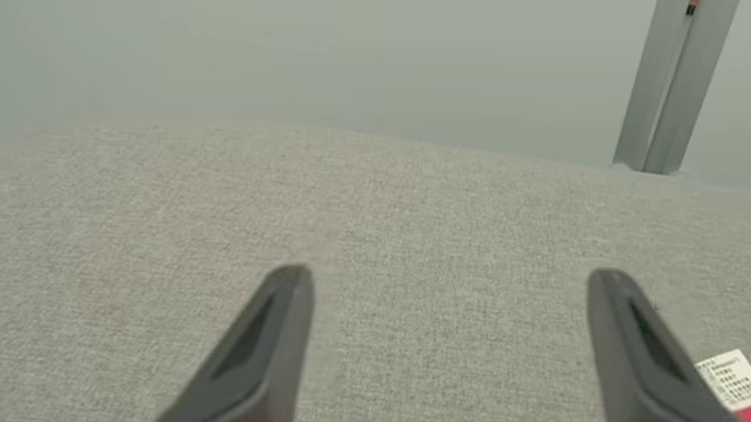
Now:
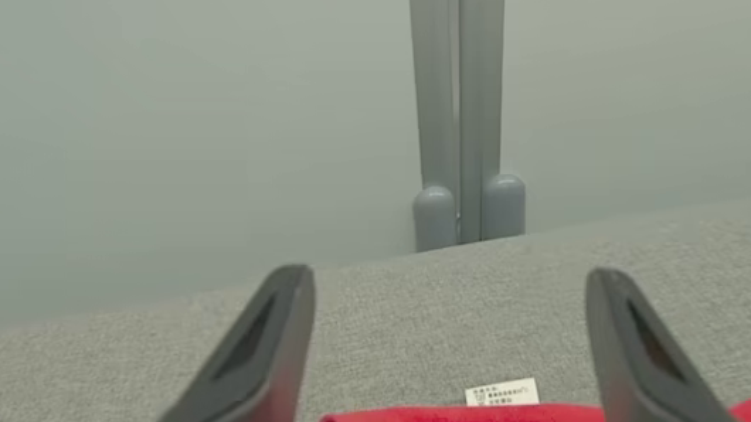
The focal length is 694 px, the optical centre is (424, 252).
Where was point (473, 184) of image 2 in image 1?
[654, 170]
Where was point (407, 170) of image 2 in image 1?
[604, 146]
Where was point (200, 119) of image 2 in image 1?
[464, 57]
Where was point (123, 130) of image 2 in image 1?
[407, 50]
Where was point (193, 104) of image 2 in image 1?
[464, 44]
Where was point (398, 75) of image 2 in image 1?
[625, 66]
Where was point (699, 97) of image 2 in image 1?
out of view
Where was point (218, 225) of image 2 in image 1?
[445, 145]
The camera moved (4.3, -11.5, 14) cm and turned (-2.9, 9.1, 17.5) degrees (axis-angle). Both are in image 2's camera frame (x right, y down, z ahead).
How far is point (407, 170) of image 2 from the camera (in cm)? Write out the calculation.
In image 1: (604, 146)
Lens distortion: small
With the camera's turn undone = (604, 146) rotated by (2.9, -9.1, -17.5) degrees = (448, 81)
Disparity in y = 81 - 170 = -89 px
Pixels from centre = 81 - 252 = -171 px
Depth = (focal length * move down - pixels from centre * move ahead) / disparity = (694 * (-11.5) - (-171) * 14) / (-89) = (-7981 - (-2394)) / (-89) = -5587 / (-89) = 62.8 cm
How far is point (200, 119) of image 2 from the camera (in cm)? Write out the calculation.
In image 1: (464, 57)
Lens distortion: small
With the camera's turn undone = (464, 57) rotated by (2.9, -9.1, -17.5) degrees = (287, 31)
Disparity in y = 31 - 119 = -88 px
Pixels from centre = 31 - 252 = -221 px
Depth = (focal length * move down - pixels from centre * move ahead) / disparity = (694 * (-11.5) - (-221) * 14) / (-88) = (-7981 - (-3094)) / (-88) = -4887 / (-88) = 55.5 cm
